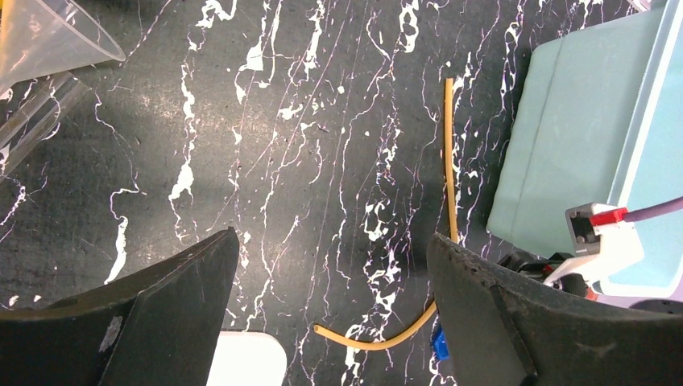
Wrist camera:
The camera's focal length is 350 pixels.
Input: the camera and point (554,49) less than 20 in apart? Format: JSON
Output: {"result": true}
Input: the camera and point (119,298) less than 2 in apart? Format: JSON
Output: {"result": false}
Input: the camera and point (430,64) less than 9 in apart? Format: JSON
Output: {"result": false}
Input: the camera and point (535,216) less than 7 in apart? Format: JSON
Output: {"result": false}
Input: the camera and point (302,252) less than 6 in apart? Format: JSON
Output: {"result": false}
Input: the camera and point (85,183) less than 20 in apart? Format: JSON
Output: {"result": true}
